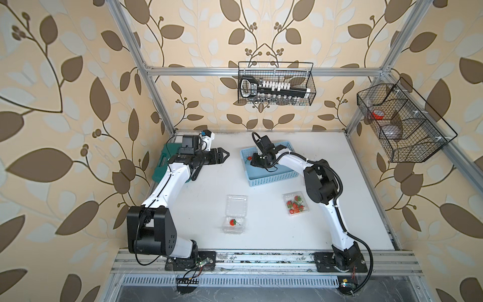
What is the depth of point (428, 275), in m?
0.720
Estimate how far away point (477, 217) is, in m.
0.560
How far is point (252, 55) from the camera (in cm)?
89.9
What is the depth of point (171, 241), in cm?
46.2
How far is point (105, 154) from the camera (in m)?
0.714
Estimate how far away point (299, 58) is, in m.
0.909
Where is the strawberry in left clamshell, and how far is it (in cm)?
(233, 222), 84.1 cm
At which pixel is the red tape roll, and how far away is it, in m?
(373, 116), 0.837 m
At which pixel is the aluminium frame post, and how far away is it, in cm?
(115, 5), 72.8 cm
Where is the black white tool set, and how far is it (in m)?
(250, 87), 0.860 m
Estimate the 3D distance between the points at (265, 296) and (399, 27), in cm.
123.1
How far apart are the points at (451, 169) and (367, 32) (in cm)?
63.4
